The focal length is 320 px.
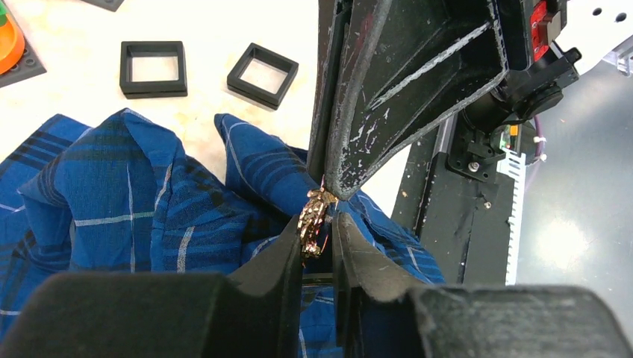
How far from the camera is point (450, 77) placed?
0.127 meters

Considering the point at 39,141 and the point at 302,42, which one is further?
the point at 302,42

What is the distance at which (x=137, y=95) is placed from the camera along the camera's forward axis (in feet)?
1.229

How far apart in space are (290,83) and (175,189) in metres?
0.297

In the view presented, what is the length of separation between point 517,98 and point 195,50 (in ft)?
1.296

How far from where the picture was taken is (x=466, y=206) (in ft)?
1.346

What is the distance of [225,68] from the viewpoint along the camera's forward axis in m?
0.420

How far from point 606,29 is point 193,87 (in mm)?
441

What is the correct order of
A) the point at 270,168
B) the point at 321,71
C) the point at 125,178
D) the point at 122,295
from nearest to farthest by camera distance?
1. the point at 122,295
2. the point at 321,71
3. the point at 270,168
4. the point at 125,178

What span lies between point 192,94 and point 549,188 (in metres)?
0.498

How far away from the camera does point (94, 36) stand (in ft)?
1.307

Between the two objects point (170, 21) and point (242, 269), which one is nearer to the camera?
point (242, 269)

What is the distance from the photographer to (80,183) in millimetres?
186

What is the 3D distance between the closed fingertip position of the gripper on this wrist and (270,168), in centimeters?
4.5

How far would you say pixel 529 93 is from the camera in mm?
341

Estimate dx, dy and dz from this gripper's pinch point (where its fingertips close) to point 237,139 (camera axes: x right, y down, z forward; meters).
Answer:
(-0.053, -0.044, 0.056)

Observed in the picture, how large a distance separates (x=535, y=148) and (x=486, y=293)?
533 millimetres

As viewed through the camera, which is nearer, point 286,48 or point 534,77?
point 534,77

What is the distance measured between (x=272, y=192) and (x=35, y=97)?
36.1cm

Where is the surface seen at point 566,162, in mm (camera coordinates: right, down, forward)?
(364, -25, 475)

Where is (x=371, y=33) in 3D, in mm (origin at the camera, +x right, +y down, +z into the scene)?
(15, -43, 95)

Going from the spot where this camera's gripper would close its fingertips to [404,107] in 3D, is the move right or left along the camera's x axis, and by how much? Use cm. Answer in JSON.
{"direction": "right", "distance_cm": 3.1}

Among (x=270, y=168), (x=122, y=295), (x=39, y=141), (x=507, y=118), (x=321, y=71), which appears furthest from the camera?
(x=507, y=118)

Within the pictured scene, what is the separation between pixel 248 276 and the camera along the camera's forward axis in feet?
0.264

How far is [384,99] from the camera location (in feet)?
0.372

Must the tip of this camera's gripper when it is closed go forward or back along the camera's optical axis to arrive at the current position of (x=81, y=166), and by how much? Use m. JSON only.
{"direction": "forward", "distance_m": 0.036}

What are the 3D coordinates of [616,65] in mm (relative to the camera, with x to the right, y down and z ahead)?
(543, -210, 589)
